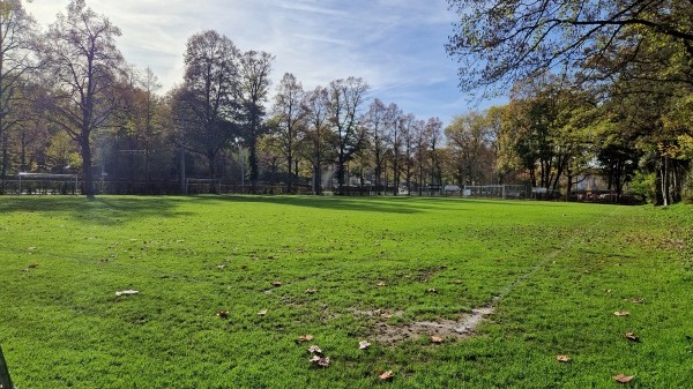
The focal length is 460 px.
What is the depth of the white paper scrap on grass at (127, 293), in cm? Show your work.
Edge pixels: (114, 294), (139, 291)
Physical size ≈ 33.6 cm
Apparent size = √((139 - 114)² + (294 - 291)²) = 25 px
Distance from the camera = focal length · physical size / apparent size = 460 · 33.6 / 25 = 618.2 cm
